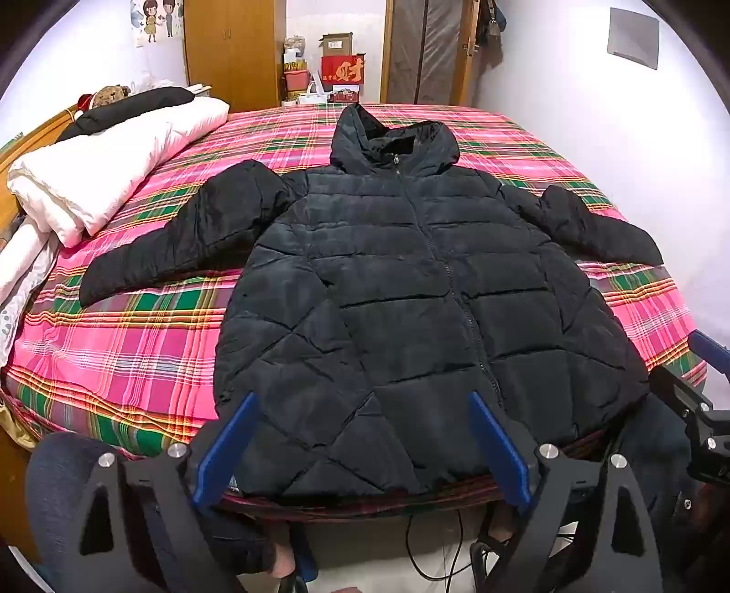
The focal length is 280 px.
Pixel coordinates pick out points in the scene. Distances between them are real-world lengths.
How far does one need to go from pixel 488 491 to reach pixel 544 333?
188 millimetres

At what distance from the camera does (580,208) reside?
40.0 centimetres

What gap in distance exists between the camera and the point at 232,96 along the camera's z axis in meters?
1.644

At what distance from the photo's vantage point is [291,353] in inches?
9.35

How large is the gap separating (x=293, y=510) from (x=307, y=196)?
1.354 feet

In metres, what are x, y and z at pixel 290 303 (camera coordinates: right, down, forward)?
(-0.070, -0.010, 0.275)

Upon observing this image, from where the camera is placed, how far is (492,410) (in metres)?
0.096

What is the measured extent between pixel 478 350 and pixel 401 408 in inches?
3.91

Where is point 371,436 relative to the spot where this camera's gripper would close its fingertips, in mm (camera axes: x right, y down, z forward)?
(9, 61, 74)

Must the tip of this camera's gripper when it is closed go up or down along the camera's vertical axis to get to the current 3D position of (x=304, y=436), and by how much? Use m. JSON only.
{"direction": "down", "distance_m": 0.055}

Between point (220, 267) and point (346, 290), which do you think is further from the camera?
point (220, 267)

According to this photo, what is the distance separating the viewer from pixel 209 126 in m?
0.808

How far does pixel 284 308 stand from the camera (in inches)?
10.64

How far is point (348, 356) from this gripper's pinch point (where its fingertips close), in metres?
0.125

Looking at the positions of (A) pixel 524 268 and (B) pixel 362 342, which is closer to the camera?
(B) pixel 362 342

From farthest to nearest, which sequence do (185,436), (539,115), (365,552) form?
1. (539,115)
2. (365,552)
3. (185,436)

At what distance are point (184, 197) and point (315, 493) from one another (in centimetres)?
63.4

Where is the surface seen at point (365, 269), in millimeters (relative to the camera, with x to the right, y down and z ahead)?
(6, -49, 311)

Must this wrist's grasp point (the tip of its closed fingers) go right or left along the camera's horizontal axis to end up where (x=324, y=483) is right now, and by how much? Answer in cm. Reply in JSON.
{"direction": "left", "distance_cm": 2.4}

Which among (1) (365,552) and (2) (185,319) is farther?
(1) (365,552)

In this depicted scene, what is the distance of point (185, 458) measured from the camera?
2.65 inches

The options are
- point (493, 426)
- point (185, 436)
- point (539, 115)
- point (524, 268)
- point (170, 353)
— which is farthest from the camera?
point (539, 115)

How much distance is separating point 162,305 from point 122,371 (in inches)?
4.26

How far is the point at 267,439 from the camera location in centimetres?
17.7

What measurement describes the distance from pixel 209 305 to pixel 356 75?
2720 millimetres

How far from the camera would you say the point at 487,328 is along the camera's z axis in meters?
0.272

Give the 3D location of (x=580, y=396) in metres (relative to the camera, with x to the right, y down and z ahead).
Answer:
(0.233, 0.088, 0.220)
